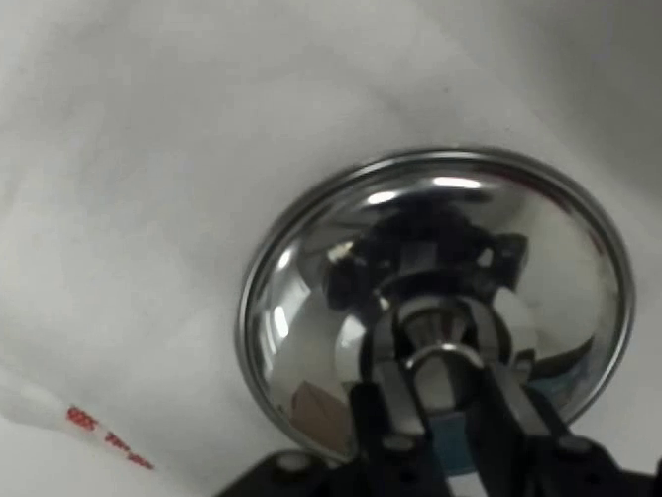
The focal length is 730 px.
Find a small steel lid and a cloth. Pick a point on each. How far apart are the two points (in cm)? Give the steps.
Small steel lid: at (439, 220), depth ≈ 17.5 cm
Cloth: at (153, 99), depth ≈ 17.4 cm
Gap in the image plane ≈ 7.4 cm
Depth gap = 17.5 - 17.4 = 0.1 cm
Straight-line distance = sqrt(gap in the image plane^2 + depth gap^2) = sqrt(7.4^2 + 0.1^2) = 7.4 cm
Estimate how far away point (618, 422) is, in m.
0.231
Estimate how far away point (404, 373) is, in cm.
15.8
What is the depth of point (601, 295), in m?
0.187
